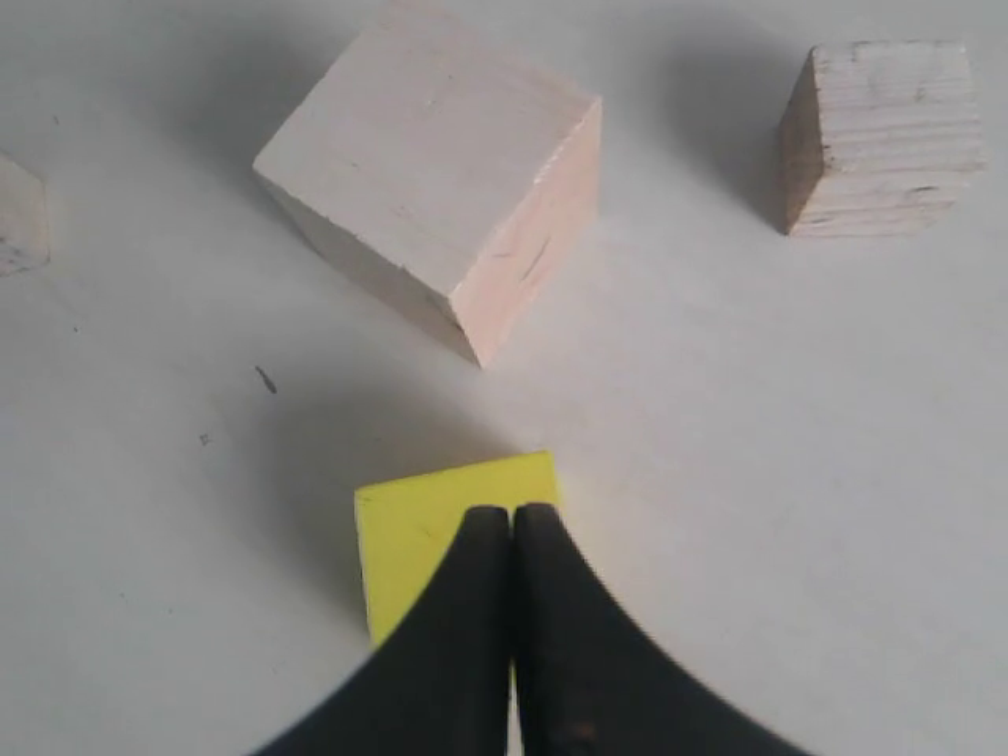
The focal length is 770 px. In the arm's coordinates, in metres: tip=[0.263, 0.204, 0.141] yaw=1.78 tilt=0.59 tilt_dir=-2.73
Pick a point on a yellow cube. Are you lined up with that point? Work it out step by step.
Yellow cube: at (411, 515)
Going straight down, the gripper lands at: (555, 539)
Error right in the picture ≈ -0.039 m
Error up in the picture ≈ 0.008 m
Picture right, in the arm's axes = (cos(yaw), sin(yaw)) = (cos(1.78), sin(1.78)) = (-0.208, 0.978)
Picture up, in the arm's axes = (-sin(yaw), cos(yaw)) = (-0.978, -0.208)
Move = error right × picture right + error up × picture up = -0.039 × (-0.208, 0.978) + 0.008 × (-0.978, -0.208) = (0.000, -0.040) m
Goal = tip + move = (0.263, 0.204) + (0.000, -0.040) = (0.263, 0.164) m
Distance to move = √(0.000² + (-0.040)²) = 0.040 m
Lined up (within 0.02 m)? 0.040 ≥ 0.02, so no
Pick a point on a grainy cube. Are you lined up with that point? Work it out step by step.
Grainy cube: at (435, 166)
Going straight down, the gripper lands at: (555, 539)
Error right in the picture ≈ -0.033 m
Error up in the picture ≈ 0.112 m
Picture right, in the arm's axes = (cos(yaw), sin(yaw)) = (cos(1.78), sin(1.78)) = (-0.208, 0.978)
Picture up, in the arm's axes = (-sin(yaw), cos(yaw)) = (-0.978, -0.208)
Move = error right × picture right + error up × picture up = -0.033 × (-0.208, 0.978) + 0.112 × (-0.978, -0.208) = (-0.103, -0.056) m
Goal = tip + move = (0.263, 0.204) + (-0.103, -0.056) = (0.160, 0.148) m
Distance to move = √((-0.103)² + (-0.056)²) = 0.117 m
Lined up (within 0.02 m)? 0.117 ≥ 0.02, so no
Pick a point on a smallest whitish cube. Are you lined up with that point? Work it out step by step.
Smallest whitish cube: at (879, 126)
Going straight down, the gripper lands at: (555, 539)
Error right in the picture ≈ 0.109 m
Error up in the picture ≈ 0.136 m
Picture right, in the arm's axes = (cos(yaw), sin(yaw)) = (cos(1.78), sin(1.78)) = (-0.208, 0.978)
Picture up, in the arm's axes = (-sin(yaw), cos(yaw)) = (-0.978, -0.208)
Move = error right × picture right + error up × picture up = 0.109 × (-0.208, 0.978) + 0.136 × (-0.978, -0.208) = (-0.156, 0.078) m
Goal = tip + move = (0.263, 0.204) + (-0.156, 0.078) = (0.107, 0.282) m
Distance to move = √((-0.156)² + 0.078²) = 0.174 m
Lined up (within 0.02 m)? 0.174 ≥ 0.02, so no
